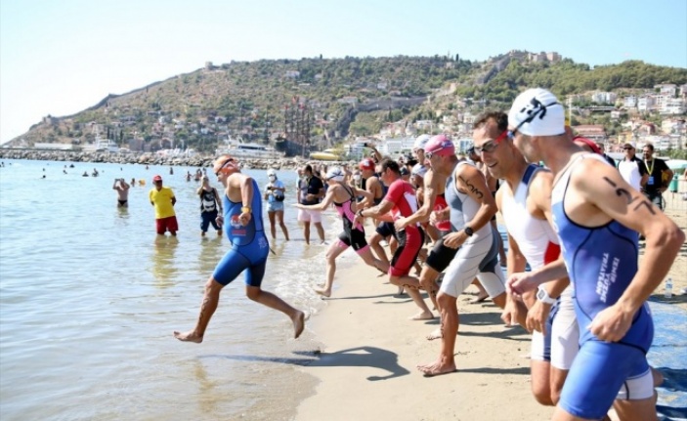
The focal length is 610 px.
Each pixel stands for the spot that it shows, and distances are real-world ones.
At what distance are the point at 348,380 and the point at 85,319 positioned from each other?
418 cm

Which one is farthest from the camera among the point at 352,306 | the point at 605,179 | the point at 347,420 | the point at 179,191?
the point at 179,191

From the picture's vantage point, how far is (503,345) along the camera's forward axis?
19.6ft

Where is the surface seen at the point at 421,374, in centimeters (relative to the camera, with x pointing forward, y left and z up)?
(528, -68, -143)

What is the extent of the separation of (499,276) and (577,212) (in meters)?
3.04

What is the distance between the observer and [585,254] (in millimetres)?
2537

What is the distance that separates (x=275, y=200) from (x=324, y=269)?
426 cm

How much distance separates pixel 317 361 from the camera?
239 inches

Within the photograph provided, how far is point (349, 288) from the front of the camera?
386 inches

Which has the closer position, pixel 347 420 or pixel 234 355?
pixel 347 420

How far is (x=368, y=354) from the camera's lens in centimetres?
614

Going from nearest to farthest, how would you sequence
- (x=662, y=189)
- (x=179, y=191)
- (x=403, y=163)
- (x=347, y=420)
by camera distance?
(x=347, y=420) → (x=662, y=189) → (x=403, y=163) → (x=179, y=191)

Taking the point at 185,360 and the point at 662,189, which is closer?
the point at 185,360

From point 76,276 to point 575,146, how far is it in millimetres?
10428

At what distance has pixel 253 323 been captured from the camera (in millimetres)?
7555

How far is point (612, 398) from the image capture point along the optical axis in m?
2.48

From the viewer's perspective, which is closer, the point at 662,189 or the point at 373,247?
the point at 373,247

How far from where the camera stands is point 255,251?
6250 mm

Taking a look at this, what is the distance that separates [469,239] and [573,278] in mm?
2586

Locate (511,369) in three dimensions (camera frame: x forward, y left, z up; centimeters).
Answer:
(521, -144, -137)

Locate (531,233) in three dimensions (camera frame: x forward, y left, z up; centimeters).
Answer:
(346, -107, -13)

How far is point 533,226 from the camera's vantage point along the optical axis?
343cm

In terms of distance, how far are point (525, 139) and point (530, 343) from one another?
12.2ft
